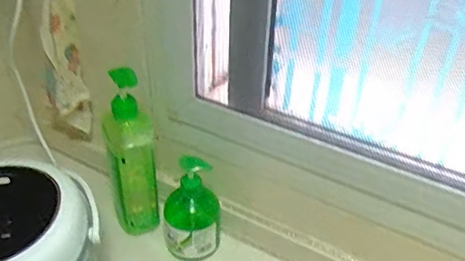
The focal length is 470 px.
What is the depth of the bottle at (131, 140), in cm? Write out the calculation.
Opposite edges: (118, 67), (144, 232)
Physical size: about 24.5 cm
Size in pixels = sqrt((144 - 118)^2 + (232 - 67)^2) = 167 px
Distance = focal length * physical size / size in pixels = 470 * 24.5 / 167 = 69.0 cm
